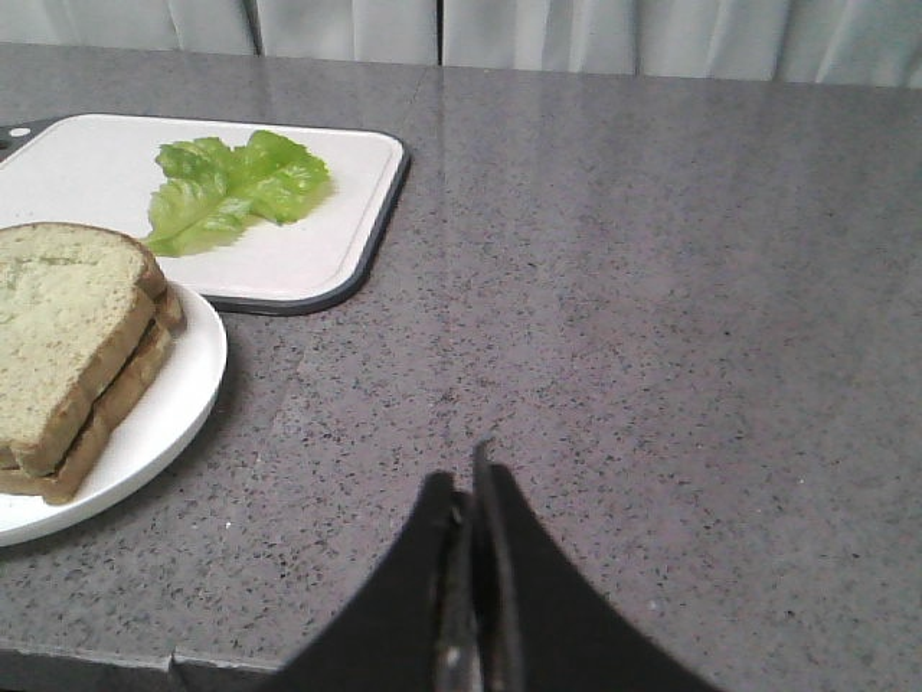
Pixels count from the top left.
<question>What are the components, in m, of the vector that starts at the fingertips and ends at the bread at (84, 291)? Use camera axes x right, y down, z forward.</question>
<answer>(-0.180, -0.050, 0.224)</answer>
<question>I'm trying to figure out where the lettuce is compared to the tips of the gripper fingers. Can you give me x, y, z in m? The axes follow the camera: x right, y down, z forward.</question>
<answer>(-0.167, -0.130, 0.376)</answer>
